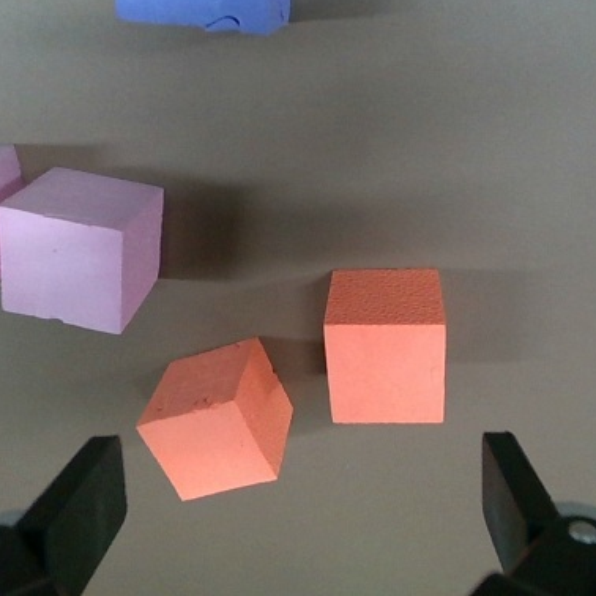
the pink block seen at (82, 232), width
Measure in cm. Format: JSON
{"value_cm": 8.1}
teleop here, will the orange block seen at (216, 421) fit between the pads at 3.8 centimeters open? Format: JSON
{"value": false}
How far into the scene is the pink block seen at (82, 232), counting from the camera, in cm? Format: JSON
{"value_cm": 28.5}
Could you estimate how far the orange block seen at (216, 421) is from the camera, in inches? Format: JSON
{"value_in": 12.9}
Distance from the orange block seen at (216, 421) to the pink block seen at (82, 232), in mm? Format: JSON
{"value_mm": 123}
